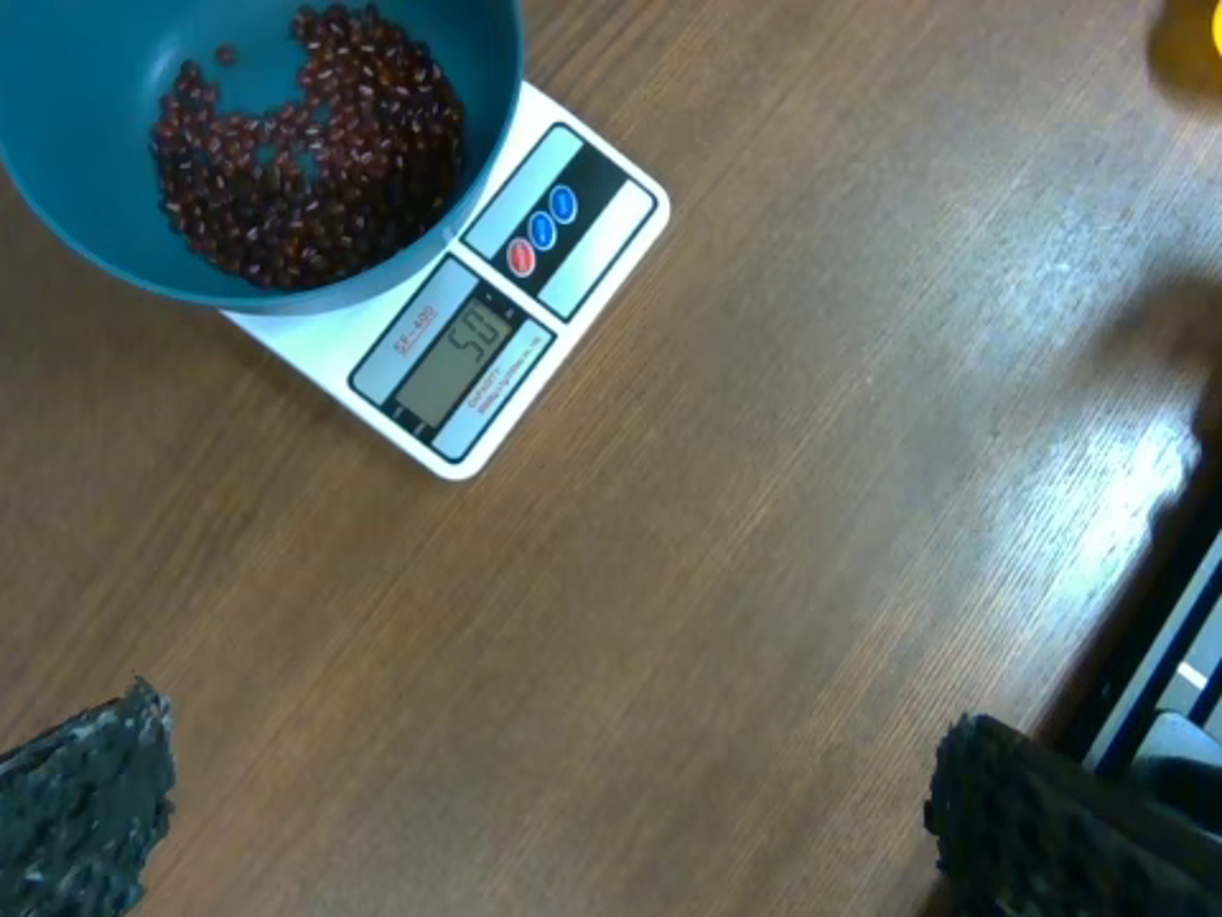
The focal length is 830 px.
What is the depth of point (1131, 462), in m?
0.357
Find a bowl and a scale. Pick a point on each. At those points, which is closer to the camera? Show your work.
Bowl: at (82, 59), depth ≈ 28.8 cm
Scale: at (439, 357), depth ≈ 32.9 cm
Depths: 28.8 < 32.9
Closer: bowl
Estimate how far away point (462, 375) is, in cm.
33.0
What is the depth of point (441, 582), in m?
0.334
